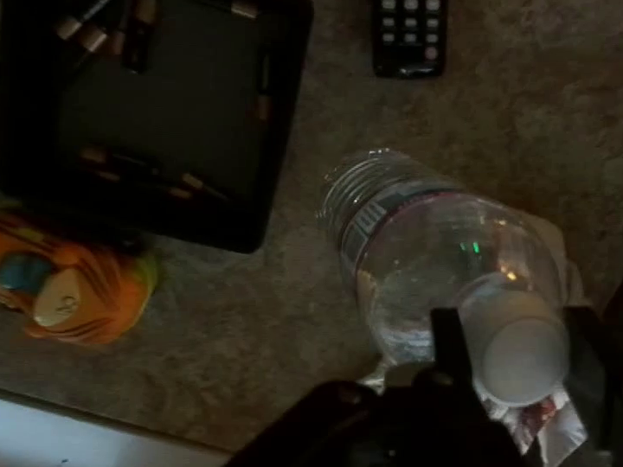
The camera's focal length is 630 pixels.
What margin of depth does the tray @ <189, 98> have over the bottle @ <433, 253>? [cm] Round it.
roughly 26 centimetres
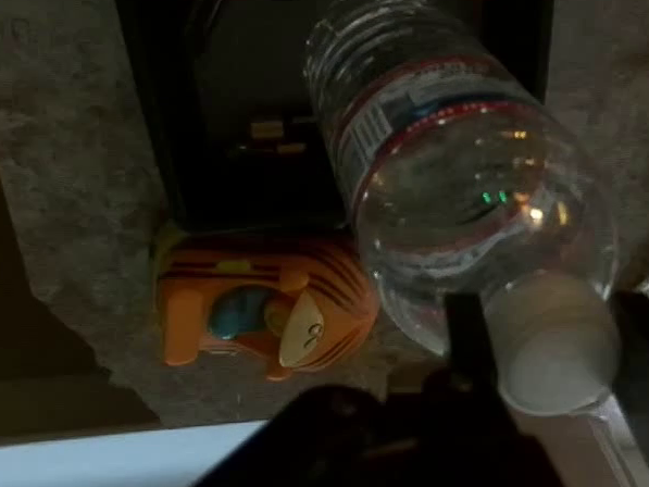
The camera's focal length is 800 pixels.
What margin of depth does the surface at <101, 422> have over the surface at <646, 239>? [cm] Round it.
roughly 12 centimetres
